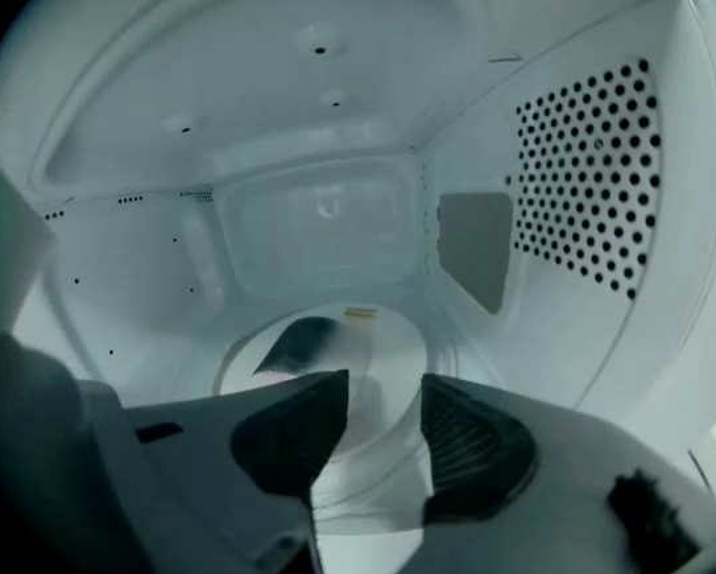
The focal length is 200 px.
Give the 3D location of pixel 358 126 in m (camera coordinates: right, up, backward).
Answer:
(-0.004, 0.141, -0.146)

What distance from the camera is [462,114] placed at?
0.306ft

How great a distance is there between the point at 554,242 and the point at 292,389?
0.115m

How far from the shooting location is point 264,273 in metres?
0.272

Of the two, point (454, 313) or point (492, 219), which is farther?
point (454, 313)

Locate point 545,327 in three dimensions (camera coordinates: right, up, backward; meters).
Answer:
(0.075, -0.018, -0.060)

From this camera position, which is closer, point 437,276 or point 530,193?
point 530,193

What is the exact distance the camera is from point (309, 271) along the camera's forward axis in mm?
268

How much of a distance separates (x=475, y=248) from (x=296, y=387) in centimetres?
12.5

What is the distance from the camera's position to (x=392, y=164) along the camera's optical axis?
20.3 centimetres

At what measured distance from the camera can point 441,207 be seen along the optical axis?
15.9cm

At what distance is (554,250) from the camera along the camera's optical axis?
5.2 cm

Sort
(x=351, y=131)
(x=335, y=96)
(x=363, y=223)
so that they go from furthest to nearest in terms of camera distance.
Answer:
(x=363, y=223), (x=351, y=131), (x=335, y=96)

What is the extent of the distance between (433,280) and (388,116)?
163 millimetres

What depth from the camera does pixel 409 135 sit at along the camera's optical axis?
15.2 cm

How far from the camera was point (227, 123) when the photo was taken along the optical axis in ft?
0.369

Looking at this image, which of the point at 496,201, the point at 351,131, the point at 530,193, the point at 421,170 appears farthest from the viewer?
the point at 421,170

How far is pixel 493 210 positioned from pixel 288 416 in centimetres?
12.8

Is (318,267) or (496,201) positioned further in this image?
(318,267)

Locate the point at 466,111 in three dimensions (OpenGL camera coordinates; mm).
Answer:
(66, 113, -88)

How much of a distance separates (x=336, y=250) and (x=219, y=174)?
169 millimetres

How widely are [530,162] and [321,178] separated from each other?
0.212m

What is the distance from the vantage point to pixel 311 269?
0.267m
